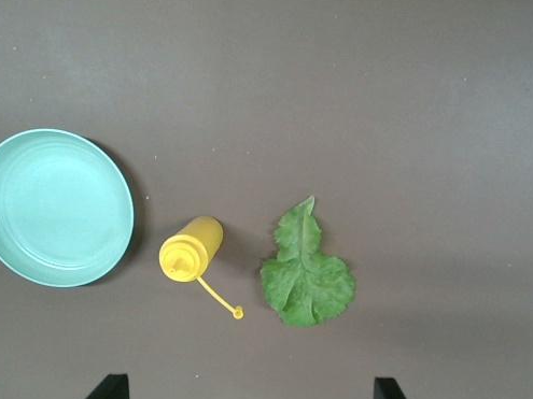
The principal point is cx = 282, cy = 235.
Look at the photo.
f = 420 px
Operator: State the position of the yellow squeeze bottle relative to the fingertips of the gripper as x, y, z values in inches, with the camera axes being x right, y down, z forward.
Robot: [-3.2, -1.6, 9.0]
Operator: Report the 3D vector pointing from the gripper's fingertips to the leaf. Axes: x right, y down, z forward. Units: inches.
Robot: [1.7, 0.2, 14.9]
